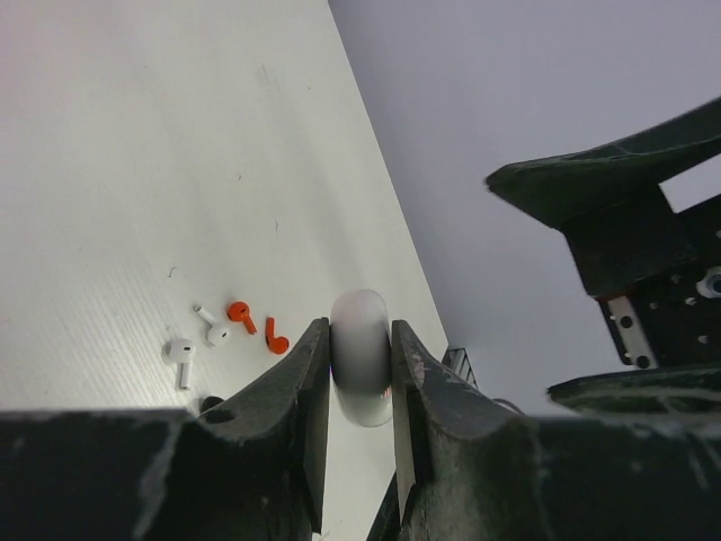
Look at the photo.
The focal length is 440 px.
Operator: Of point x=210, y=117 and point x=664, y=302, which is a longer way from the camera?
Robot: point x=210, y=117
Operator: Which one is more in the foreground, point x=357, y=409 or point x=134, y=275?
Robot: point x=357, y=409
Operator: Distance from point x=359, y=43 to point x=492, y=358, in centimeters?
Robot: ~63.3 cm
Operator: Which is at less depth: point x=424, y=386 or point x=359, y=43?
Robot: point x=424, y=386
